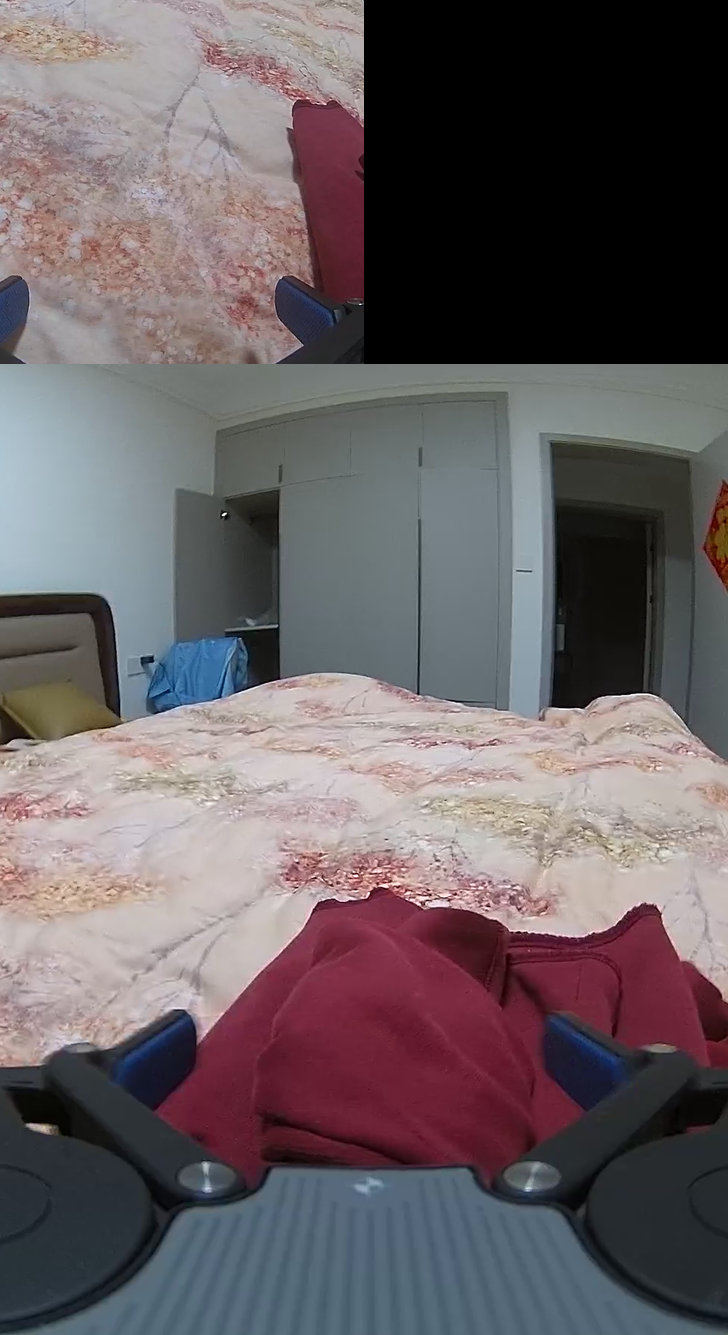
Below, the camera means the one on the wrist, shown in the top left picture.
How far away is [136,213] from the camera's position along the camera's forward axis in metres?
0.213

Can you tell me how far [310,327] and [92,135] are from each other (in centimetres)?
18.0

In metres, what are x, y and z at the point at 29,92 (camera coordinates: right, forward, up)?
(-0.107, 0.251, 0.064)

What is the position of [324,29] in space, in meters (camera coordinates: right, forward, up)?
(0.321, 0.762, 0.335)

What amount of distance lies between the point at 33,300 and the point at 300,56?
51.0 cm

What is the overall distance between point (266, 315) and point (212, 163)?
0.121m

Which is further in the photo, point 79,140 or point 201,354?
point 79,140

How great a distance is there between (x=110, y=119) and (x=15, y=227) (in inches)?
4.64

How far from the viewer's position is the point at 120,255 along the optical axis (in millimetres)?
183

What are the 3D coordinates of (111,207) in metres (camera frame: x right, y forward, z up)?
(-0.038, 0.206, -0.014)

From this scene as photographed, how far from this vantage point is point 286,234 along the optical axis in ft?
0.773

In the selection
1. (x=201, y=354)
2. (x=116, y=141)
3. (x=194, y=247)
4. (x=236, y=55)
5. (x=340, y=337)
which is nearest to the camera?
(x=340, y=337)

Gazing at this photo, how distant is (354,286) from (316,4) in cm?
105.8

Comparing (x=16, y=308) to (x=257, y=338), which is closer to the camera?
(x=16, y=308)

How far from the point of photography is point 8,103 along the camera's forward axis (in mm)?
233

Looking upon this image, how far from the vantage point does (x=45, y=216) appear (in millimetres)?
182

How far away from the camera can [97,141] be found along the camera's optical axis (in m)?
0.240

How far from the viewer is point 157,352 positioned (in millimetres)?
152

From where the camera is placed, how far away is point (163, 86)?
336 millimetres

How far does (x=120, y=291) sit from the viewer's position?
16.8 centimetres

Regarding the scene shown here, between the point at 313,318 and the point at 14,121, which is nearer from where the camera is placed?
the point at 313,318

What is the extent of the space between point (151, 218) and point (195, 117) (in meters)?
0.129

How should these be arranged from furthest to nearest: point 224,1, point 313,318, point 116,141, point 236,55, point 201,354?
point 224,1, point 236,55, point 116,141, point 201,354, point 313,318
